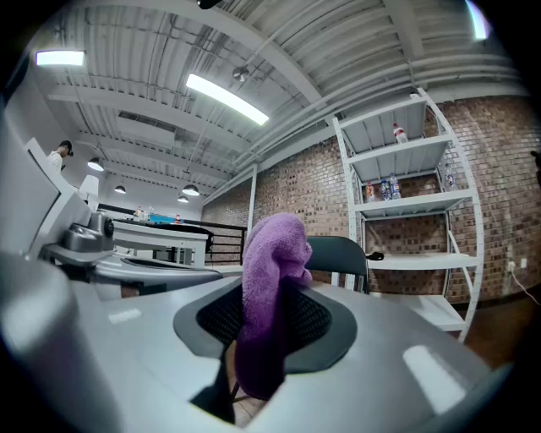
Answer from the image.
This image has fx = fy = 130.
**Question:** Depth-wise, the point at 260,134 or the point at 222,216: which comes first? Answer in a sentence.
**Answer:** The closer one is the point at 260,134.

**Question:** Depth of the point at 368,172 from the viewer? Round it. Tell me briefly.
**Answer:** 1.1 meters.

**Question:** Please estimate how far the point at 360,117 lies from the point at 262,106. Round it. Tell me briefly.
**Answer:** Just about 1.7 meters.

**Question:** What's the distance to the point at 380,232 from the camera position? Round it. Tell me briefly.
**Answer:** About 1.1 meters from the camera.

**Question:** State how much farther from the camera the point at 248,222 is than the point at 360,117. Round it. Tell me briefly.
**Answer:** Around 2.2 meters, I think.

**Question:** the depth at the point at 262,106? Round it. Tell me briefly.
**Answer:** 1.9 meters or so.

